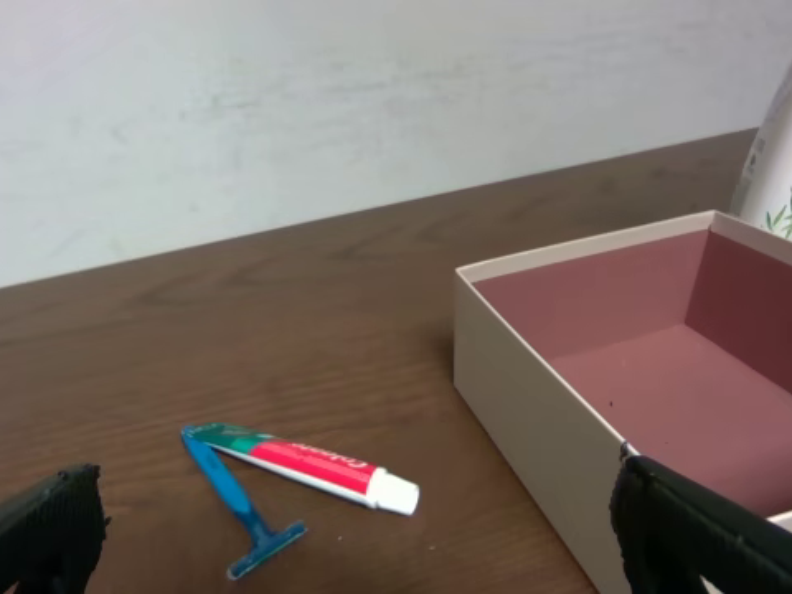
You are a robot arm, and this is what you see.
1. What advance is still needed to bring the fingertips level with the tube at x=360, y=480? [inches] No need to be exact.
6
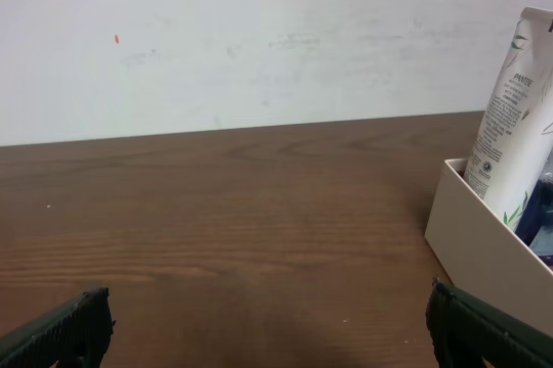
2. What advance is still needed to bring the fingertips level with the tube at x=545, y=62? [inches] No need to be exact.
6
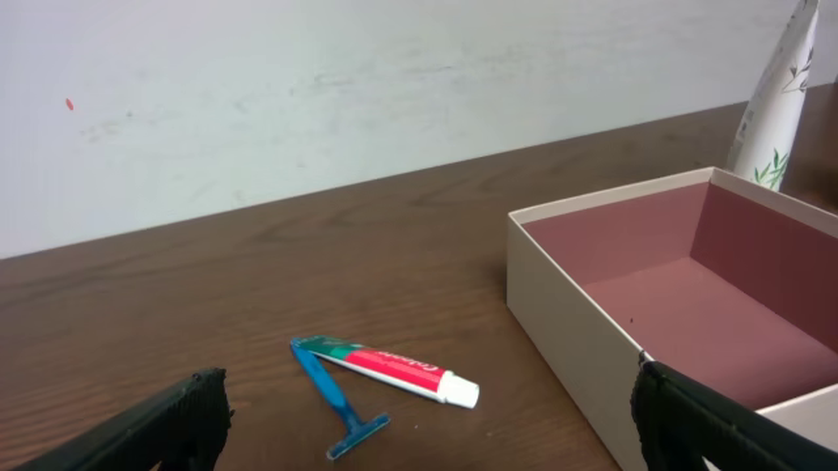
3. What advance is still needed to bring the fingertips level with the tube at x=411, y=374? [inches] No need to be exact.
6
